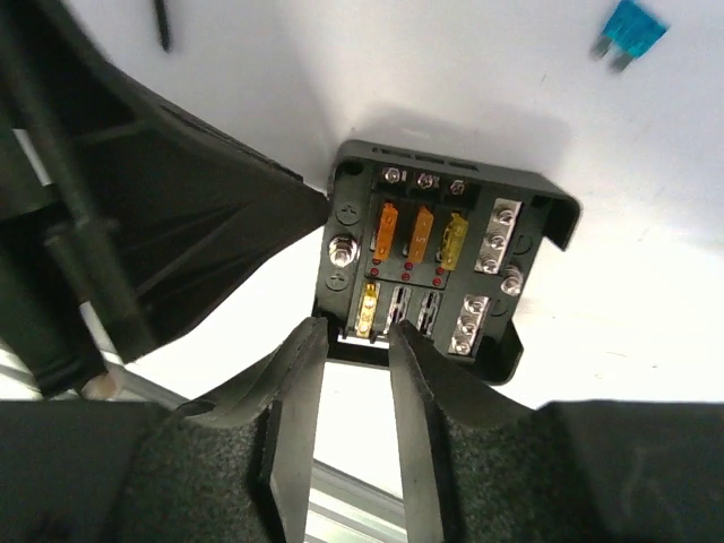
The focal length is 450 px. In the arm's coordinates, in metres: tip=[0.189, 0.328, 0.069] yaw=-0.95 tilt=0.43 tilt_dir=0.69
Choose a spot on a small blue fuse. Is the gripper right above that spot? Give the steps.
Small blue fuse: pixel (631, 28)
Spot straight below the gripper: (354, 281)
Gap right in the picture ≈ 0.100 m
Gap up in the picture ≈ 0.092 m
Picture right, in the arm's axes = (cos(yaw), sin(yaw)) = (cos(-0.95), sin(-0.95)) = (0.582, -0.813)
Picture up, in the arm's axes = (-sin(yaw), cos(yaw)) = (0.813, 0.582)
Move = gap right * picture right + gap up * picture up = 0.100 * (0.582, -0.813) + 0.092 * (0.813, 0.582) = (0.133, -0.028) m
Target = tip + move = (0.189, 0.328) + (0.133, -0.028) = (0.322, 0.300) m
Distance to move = sqrt(0.133^2 + (-0.028)^2) = 0.136 m
Lined up (within 0.02 m)? 0.136 >= 0.02, so no
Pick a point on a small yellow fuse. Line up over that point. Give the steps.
Small yellow fuse: pixel (456, 231)
Spot straight below the gripper: (354, 281)
Gap right in the picture ≈ 0.038 m
Gap up in the picture ≈ 0.024 m
Picture right, in the arm's axes = (cos(yaw), sin(yaw)) = (cos(-0.95), sin(-0.95)) = (0.582, -0.813)
Picture up, in the arm's axes = (-sin(yaw), cos(yaw)) = (0.813, 0.582)
Move = gap right * picture right + gap up * picture up = 0.038 * (0.582, -0.813) + 0.024 * (0.813, 0.582) = (0.042, -0.017) m
Target = tip + move = (0.189, 0.328) + (0.042, -0.017) = (0.231, 0.311) m
Distance to move = sqrt(0.042^2 + (-0.017)^2) = 0.045 m
Lined up before moving (within 0.02 m)? 0.045 >= 0.02, so no
